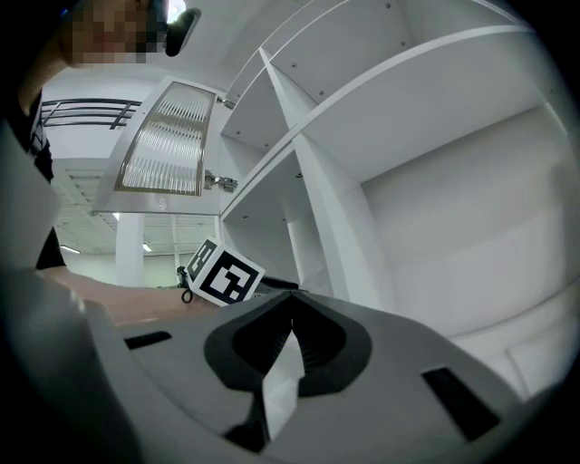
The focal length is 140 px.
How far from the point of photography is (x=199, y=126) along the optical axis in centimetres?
34.5

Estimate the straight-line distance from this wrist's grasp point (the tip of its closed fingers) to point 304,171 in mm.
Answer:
122

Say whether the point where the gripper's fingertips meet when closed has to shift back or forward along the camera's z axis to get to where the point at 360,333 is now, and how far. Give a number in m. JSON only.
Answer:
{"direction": "back", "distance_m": 0.060}

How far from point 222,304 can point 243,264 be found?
5.1 centimetres

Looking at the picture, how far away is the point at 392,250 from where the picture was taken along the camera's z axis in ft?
0.918

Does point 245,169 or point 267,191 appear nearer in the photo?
point 267,191

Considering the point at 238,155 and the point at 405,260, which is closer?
the point at 405,260

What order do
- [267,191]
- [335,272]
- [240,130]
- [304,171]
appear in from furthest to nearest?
[240,130] → [267,191] → [304,171] → [335,272]

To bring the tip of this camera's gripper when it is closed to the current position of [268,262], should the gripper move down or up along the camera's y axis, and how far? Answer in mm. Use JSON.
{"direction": "down", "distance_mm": 43}

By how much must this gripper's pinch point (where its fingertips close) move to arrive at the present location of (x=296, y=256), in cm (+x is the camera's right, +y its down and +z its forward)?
(2.1, 4.0, 35.3)

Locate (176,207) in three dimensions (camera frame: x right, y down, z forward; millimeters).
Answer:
(-263, -49, 254)

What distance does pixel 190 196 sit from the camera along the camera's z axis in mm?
284

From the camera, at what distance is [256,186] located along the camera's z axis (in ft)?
0.712

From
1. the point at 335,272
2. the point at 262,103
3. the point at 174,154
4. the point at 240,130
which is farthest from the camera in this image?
the point at 240,130

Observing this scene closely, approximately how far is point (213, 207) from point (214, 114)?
41.1 centimetres

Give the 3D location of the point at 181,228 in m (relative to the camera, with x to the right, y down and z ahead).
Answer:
(-3.106, 0.004, 3.234)

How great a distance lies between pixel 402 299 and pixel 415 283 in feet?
0.167

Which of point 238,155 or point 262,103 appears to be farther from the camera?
point 238,155

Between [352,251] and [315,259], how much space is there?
289 mm

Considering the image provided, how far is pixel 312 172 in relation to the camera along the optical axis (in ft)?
0.449

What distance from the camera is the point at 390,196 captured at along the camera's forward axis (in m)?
0.282

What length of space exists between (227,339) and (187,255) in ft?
22.053

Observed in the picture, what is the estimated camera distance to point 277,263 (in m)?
0.402

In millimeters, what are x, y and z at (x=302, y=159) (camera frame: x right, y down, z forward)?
(11, -79, 145)

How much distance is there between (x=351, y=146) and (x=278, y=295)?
22.1cm

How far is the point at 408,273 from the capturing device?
253mm

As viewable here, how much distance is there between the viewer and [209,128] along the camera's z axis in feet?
1.211
